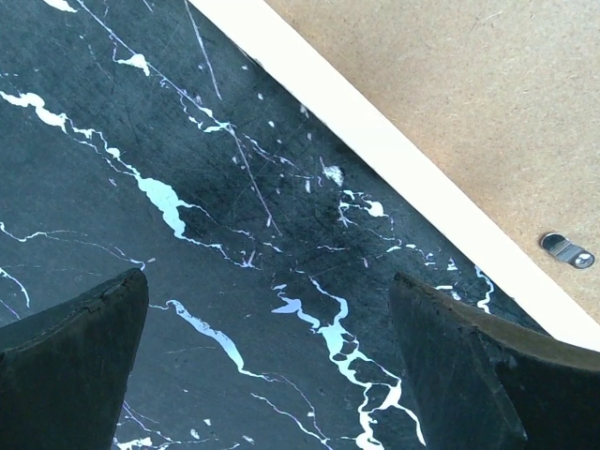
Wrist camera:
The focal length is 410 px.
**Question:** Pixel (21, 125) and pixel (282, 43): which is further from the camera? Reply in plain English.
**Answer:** Looks like pixel (21, 125).

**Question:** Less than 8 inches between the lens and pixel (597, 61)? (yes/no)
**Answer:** Yes.

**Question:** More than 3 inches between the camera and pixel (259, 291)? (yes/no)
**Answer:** Yes.

